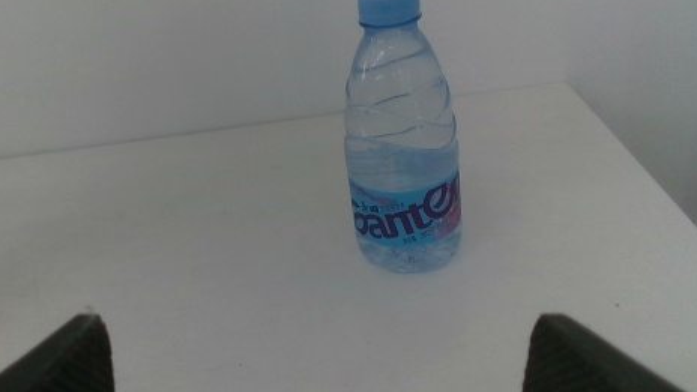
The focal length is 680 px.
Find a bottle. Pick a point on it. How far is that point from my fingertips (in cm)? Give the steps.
Where the fingertips would meet: pixel (314, 371), depth ≈ 11.9 cm
Bottle: pixel (400, 119), depth ≈ 36.5 cm
Ahead = object depth - fingertip depth = 36.5 - 11.9 = 24.6 cm
Right of the fingertips ≈ 6.1 cm
Down from the fingertips ≈ -6.9 cm
Distance = √(ahead² + right² + down²) = √(24.6² + 6.1² + (-6.9)²) = 26.3 cm
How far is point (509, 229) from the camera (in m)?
0.435
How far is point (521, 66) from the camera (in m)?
0.606
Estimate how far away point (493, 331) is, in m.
0.358
